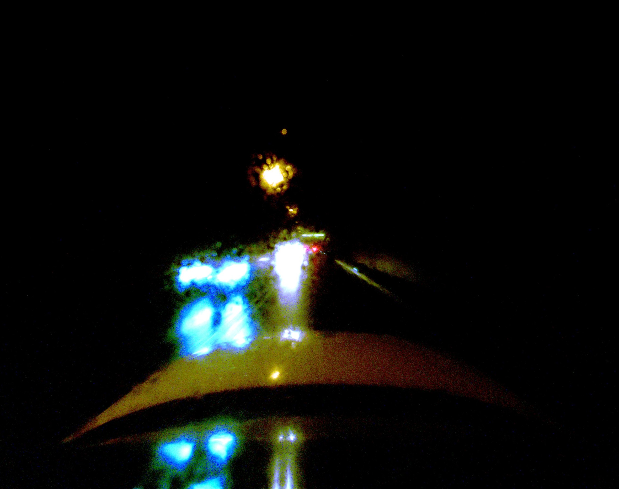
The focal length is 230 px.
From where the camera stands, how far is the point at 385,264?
11.2m

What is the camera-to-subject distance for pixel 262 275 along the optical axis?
10172 mm

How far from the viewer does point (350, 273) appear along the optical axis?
12.3 meters

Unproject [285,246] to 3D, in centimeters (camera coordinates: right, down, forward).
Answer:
(-433, 43, 3538)

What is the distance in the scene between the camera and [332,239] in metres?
77.1

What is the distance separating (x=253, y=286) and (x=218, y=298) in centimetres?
144

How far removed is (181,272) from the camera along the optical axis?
1154 cm

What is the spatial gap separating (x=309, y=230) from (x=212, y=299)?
68085 millimetres

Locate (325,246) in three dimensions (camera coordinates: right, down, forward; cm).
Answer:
(391, 101, 7714)

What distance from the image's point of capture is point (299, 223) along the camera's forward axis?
76715 mm

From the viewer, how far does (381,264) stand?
40.1ft

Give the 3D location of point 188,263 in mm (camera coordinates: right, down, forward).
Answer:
(-6691, 1080, 12338)

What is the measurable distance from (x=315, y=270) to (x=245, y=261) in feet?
222

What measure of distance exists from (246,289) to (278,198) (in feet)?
30.4

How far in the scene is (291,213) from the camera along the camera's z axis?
24.4 meters

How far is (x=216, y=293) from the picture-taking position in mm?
9508
